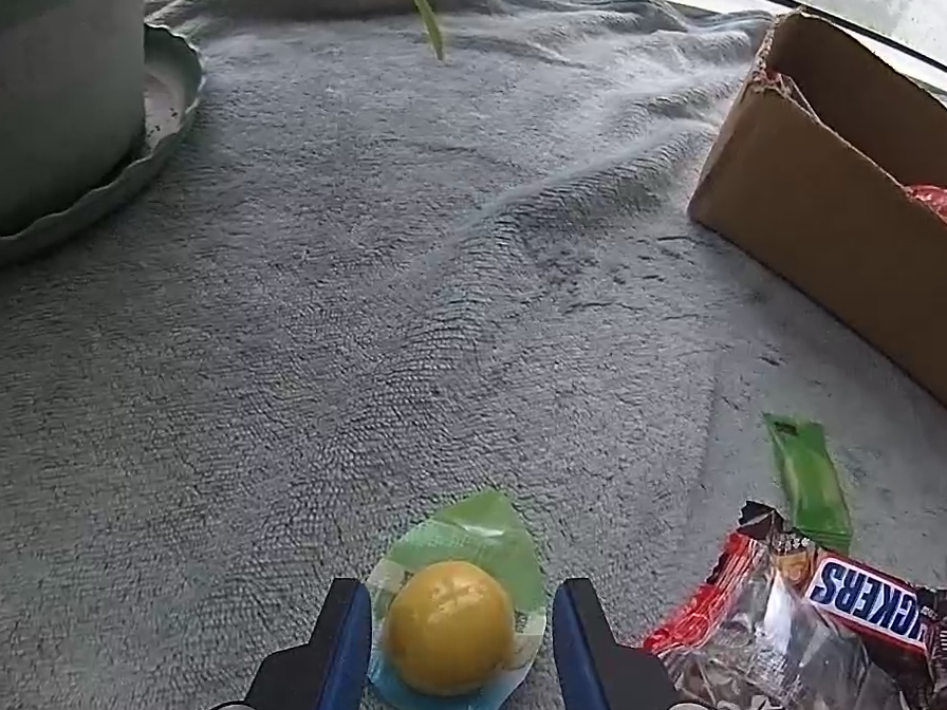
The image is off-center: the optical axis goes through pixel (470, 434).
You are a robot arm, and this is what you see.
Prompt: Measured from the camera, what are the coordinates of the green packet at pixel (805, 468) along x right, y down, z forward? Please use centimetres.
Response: [10.0, 1.1, 17.0]

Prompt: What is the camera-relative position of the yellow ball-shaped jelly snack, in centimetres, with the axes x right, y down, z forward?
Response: [-0.2, 3.8, 11.8]

